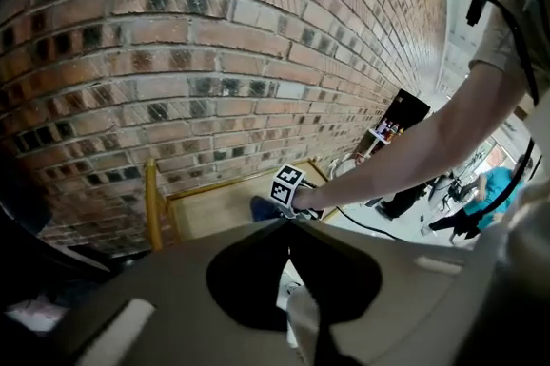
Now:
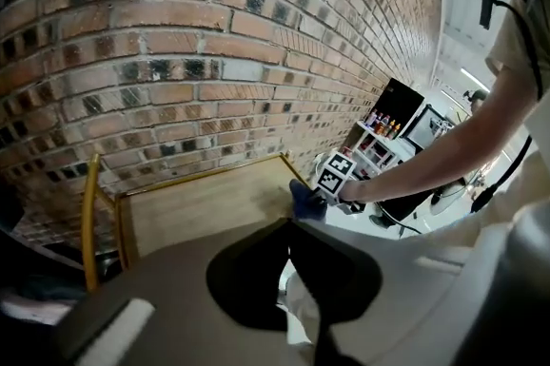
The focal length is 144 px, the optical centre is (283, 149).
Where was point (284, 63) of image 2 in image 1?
[321, 84]
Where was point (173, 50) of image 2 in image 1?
[243, 72]
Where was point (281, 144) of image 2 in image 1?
[306, 150]
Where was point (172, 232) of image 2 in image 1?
[228, 228]
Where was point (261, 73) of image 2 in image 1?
[303, 93]
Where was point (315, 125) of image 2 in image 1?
[335, 134]
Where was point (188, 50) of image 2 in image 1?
[255, 73]
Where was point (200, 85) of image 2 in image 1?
[258, 101]
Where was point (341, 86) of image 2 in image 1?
[359, 100]
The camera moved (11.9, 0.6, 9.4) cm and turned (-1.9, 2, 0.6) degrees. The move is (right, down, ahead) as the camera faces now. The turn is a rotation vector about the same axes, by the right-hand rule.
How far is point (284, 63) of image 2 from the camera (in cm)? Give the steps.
Match in image 1: (321, 84)
Lens distortion: too large to triangulate
Depth by eye: about 41.6 cm
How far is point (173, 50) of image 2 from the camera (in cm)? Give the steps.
Match in image 1: (243, 72)
Lens distortion: too large to triangulate
Depth by eye: about 22.6 cm
